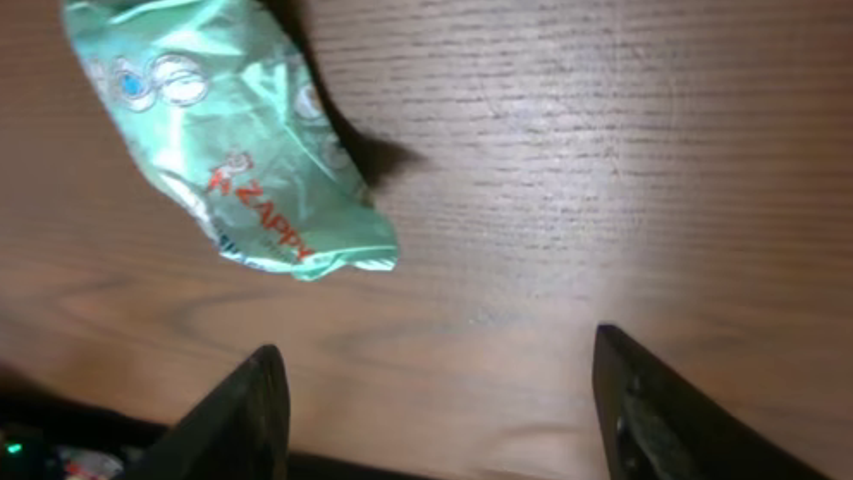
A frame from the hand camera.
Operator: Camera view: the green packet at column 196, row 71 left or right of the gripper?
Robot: My answer: left.
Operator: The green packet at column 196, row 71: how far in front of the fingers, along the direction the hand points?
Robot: The green packet at column 196, row 71: 61 millimeters.
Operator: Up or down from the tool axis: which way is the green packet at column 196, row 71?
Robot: You'd move up.
